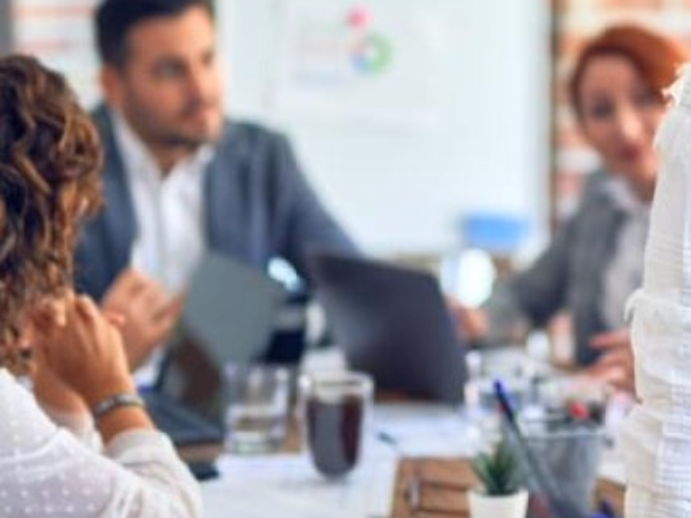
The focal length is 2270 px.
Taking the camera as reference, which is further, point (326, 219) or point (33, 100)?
point (326, 219)

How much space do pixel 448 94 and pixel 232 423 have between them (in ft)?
6.65

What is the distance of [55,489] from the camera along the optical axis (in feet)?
7.25

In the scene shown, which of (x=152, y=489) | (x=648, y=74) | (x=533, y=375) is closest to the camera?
(x=152, y=489)

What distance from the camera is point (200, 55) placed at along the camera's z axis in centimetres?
380

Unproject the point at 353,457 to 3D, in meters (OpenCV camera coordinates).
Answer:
(0.01, 0.24, 2.73)

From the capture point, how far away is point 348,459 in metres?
2.73

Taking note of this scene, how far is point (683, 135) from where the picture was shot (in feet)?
5.57

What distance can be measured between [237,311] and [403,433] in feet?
1.14

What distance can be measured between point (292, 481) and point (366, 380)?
0.53ft

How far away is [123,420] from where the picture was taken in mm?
2407

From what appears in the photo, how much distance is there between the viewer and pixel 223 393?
3.00 m

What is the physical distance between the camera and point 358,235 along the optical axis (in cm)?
490

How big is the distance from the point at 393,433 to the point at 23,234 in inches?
33.0

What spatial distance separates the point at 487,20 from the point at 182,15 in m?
1.11

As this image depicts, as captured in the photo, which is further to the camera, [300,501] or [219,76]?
[219,76]

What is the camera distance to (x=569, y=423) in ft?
8.20

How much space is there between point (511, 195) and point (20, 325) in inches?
105

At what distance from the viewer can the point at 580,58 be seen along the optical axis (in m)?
3.67

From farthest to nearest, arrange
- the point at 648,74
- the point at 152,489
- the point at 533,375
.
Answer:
the point at 648,74
the point at 533,375
the point at 152,489

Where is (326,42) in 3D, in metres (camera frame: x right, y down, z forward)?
(-0.04, -0.46, 4.85)

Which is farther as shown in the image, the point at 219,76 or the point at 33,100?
the point at 219,76

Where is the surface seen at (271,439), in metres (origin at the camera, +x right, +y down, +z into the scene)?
(-0.09, 0.23, 2.90)
